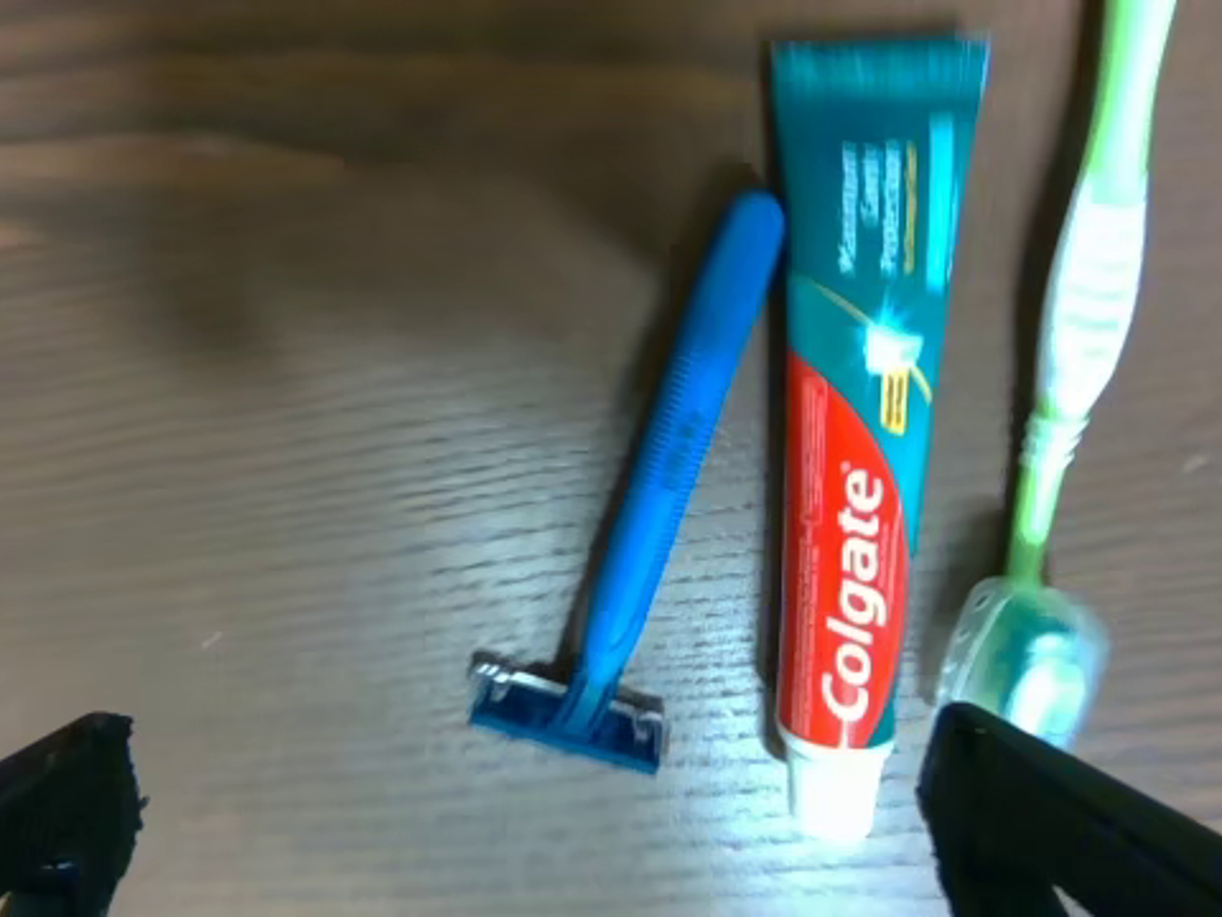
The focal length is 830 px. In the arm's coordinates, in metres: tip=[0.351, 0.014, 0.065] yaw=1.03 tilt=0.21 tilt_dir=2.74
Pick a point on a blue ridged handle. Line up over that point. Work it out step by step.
Blue ridged handle: pixel (729, 291)
Going straight down, the gripper lands at: (519, 537)
Gap right in the image ≈ 0.036 m
Gap up in the image ≈ 0.049 m
Image right, in the arm's axes = (cos(yaw), sin(yaw)) = (cos(1.03), sin(1.03)) = (0.515, 0.857)
Image up, in the arm's axes = (-sin(yaw), cos(yaw)) = (-0.857, 0.515)
Move = gap right · image right + gap up · image up = 0.036 · (0.515, 0.857) + 0.049 · (-0.857, 0.515) = (-0.023, 0.056) m
New position = tip + move = (0.351, 0.014) + (-0.023, 0.056) = (0.328, 0.070) m
Length of the move = √((-0.023)² + 0.056²) = 0.061 m
Lined up before moving (within 0.02 m)? 0.061 ≥ 0.02, so no
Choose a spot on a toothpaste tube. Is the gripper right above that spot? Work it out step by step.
Toothpaste tube: pixel (877, 100)
Going straight down, the gripper lands at: (519, 537)
Gap right in the image ≈ 0.058 m
Gap up in the image ≈ 0.080 m
Image right, in the arm's axes = (cos(yaw), sin(yaw)) = (cos(1.03), sin(1.03)) = (0.515, 0.857)
Image up, in the arm's axes = (-sin(yaw), cos(yaw)) = (-0.857, 0.515)
Move = gap right · image right + gap up · image up = 0.058 · (0.515, 0.857) + 0.080 · (-0.857, 0.515) = (-0.039, 0.091) m
New position = tip + move = (0.351, 0.014) + (-0.039, 0.091) = (0.312, 0.105) m
Length of the move = √((-0.039)² + 0.091²) = 0.099 m
Lined up (within 0.02 m)? 0.099 ≥ 0.02, so no
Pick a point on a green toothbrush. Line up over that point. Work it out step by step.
Green toothbrush: pixel (1024, 663)
Going straight down, the gripper lands at: (519, 537)
Gap right in the image ≈ 0.092 m
Gap up in the image ≈ -0.015 m
Image right, in the arm's axes = (cos(yaw), sin(yaw)) = (cos(1.03), sin(1.03)) = (0.515, 0.857)
Image up, in the arm's axes = (-sin(yaw), cos(yaw)) = (-0.857, 0.515)
Move = gap right · image right + gap up · image up = 0.092 · (0.515, 0.857) + (-0.015) · (-0.857, 0.515) = (0.060, 0.071) m
New position = tip + move = (0.351, 0.014) + (0.060, 0.071) = (0.411, 0.085) m
Length of the move = √(0.060² + 0.071²) = 0.093 m
Lined up before moving (within 0.02 m)? 0.093 ≥ 0.02, so no
